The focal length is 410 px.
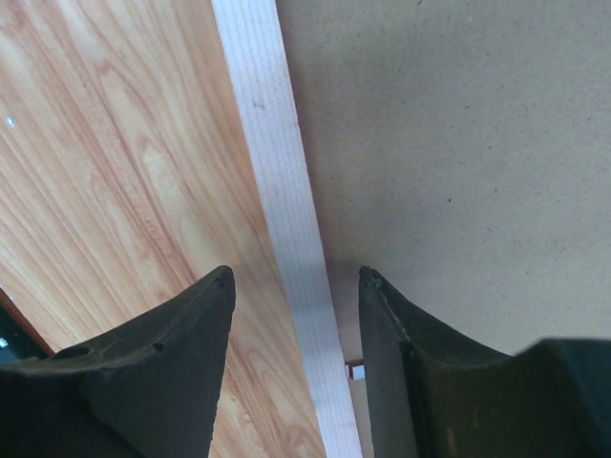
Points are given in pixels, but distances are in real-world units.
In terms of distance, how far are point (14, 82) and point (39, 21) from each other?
2.0 cm

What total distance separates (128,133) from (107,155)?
11 millimetres

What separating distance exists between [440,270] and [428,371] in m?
0.116

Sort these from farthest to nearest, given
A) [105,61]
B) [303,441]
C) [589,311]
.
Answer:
[303,441], [589,311], [105,61]

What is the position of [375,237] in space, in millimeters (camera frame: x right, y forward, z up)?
(26, 153, -3)

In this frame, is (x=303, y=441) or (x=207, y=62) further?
(x=303, y=441)

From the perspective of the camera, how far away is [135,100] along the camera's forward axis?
0.415ft

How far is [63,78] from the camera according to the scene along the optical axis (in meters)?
0.122

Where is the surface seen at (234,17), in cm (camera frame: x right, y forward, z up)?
(-1.9, 10.7, 5.6)

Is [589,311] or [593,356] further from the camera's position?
[589,311]

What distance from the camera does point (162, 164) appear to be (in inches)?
5.38

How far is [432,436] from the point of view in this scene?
0.060 meters

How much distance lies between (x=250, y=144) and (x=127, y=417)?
0.079 metres

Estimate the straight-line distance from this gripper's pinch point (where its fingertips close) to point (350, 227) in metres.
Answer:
0.028

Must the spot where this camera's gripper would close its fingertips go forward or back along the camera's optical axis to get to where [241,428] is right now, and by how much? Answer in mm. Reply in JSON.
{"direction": "forward", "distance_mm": 51}

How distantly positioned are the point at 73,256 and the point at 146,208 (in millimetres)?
34

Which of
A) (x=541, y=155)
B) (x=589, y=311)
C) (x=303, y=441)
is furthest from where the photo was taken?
(x=303, y=441)

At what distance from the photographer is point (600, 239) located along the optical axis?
6.59 inches

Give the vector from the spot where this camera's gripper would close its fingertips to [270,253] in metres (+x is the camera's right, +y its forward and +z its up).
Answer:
(-0.008, 0.007, 0.008)

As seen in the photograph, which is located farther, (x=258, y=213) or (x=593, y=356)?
(x=258, y=213)

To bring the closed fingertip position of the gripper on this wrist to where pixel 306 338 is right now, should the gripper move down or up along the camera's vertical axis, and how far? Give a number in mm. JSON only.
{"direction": "down", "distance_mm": 24}

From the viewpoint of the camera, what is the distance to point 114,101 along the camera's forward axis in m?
0.126

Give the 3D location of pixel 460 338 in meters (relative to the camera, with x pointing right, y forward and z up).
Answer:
(0.031, 0.081, -0.022)

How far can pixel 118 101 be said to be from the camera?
0.126 meters

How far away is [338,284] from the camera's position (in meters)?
0.160

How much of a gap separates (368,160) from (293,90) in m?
0.034

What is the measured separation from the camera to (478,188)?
5.86 inches
